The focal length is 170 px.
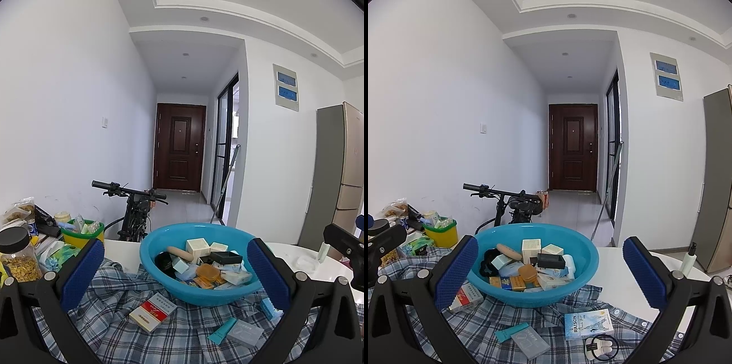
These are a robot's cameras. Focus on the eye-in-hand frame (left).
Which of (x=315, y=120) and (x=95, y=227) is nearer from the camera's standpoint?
(x=95, y=227)

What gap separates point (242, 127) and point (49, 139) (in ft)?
5.45

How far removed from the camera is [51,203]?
0.67 meters

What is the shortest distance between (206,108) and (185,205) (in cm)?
238.8

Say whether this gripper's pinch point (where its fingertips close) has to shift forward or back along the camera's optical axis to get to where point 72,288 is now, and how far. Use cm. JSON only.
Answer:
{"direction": "back", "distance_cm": 7.1}

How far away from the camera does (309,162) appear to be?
1554mm

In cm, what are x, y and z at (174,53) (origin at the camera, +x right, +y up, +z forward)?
(-9.3, 180.3, 191.9)

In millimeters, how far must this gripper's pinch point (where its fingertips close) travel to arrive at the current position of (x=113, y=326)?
271

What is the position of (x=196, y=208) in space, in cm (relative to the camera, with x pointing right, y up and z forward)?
(28.0, -50.0, 323.3)

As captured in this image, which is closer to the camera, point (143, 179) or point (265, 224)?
point (265, 224)

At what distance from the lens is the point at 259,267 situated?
8.6 cm

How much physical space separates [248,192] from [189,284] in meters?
1.43

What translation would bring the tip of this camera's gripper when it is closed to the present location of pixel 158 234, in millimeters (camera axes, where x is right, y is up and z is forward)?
(-60, -111, 344)

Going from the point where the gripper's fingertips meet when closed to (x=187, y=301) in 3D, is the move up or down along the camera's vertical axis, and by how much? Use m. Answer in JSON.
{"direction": "down", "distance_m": 0.218}

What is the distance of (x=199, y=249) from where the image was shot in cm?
46.8

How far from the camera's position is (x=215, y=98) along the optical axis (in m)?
3.15

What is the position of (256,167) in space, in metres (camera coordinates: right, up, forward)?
(0.726, 0.143, 1.578)

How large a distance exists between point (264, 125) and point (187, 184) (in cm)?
303.1

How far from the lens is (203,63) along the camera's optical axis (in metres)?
2.21

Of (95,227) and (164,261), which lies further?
(95,227)

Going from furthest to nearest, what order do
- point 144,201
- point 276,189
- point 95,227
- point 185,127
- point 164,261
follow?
point 185,127, point 276,189, point 144,201, point 95,227, point 164,261

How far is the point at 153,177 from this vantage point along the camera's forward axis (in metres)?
4.28

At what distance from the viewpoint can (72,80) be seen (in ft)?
2.27

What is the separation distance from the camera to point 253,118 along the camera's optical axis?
4.869 feet

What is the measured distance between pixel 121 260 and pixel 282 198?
1.74 m

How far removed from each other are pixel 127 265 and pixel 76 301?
17.32 inches

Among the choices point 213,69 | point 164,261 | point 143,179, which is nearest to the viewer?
point 164,261
